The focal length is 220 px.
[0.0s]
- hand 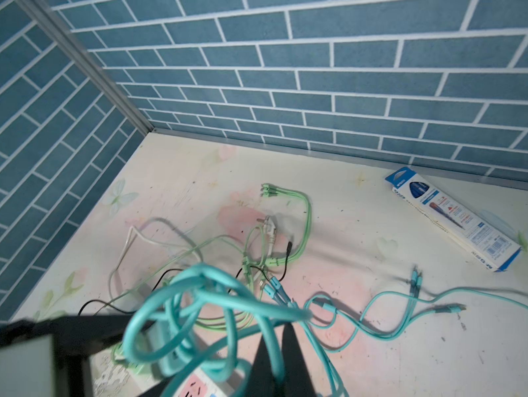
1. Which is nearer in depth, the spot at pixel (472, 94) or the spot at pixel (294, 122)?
The spot at pixel (472, 94).
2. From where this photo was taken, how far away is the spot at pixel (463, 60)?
27.2cm.
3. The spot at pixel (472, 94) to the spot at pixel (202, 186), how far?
52.2cm.
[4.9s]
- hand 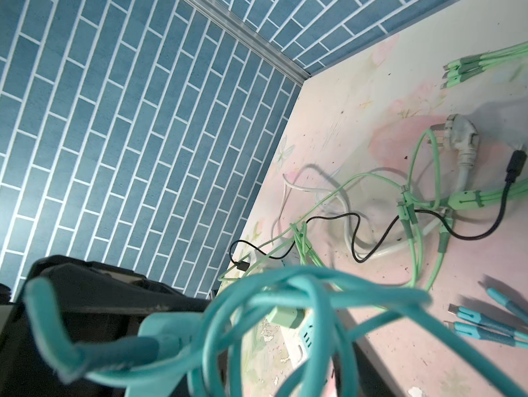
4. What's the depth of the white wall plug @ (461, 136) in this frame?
20.1cm.
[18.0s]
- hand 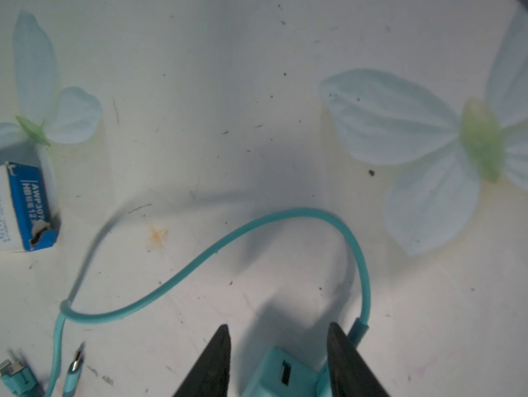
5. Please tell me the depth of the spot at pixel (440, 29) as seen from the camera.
8.9cm.
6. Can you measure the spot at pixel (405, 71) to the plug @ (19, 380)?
29.7cm.
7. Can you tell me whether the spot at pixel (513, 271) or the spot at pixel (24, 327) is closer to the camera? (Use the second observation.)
The spot at pixel (24, 327).
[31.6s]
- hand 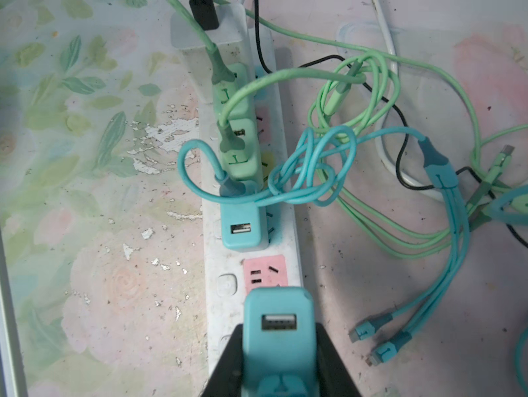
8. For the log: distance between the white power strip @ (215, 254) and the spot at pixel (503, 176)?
27.0cm.
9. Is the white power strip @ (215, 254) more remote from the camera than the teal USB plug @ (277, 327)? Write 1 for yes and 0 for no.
1
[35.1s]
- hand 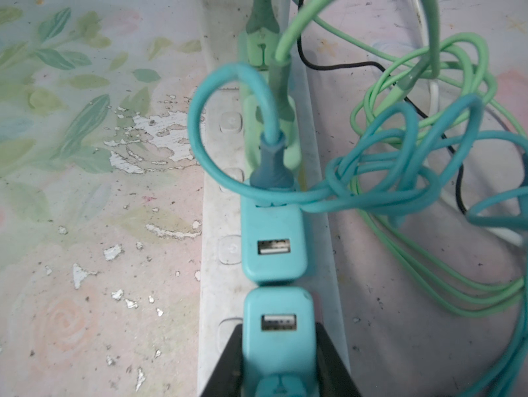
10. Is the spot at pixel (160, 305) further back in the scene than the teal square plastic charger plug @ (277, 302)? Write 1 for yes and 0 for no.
1
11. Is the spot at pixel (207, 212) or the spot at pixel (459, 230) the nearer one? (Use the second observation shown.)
The spot at pixel (459, 230).
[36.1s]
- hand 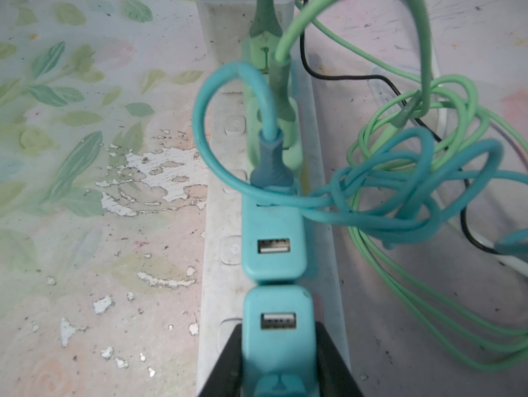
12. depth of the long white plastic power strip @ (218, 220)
12.5cm.
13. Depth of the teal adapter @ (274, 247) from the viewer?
8.3cm.
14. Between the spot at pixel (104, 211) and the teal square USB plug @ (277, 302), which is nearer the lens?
The teal square USB plug @ (277, 302).
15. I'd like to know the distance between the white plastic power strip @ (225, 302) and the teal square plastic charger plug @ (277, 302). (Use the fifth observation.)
4.7cm.
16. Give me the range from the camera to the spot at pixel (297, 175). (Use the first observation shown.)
49.0cm.
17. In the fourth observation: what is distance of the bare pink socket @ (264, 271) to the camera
17.5cm.
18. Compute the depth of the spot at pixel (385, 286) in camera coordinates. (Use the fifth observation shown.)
14.8cm.
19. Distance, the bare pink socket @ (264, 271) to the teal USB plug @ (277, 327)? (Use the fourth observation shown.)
9.8cm.
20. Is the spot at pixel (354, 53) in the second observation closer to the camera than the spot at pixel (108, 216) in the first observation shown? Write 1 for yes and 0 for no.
1
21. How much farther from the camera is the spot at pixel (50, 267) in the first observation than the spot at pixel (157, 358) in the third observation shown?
49.1cm.
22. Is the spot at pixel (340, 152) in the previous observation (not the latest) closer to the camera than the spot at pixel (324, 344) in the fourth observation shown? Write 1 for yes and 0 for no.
0
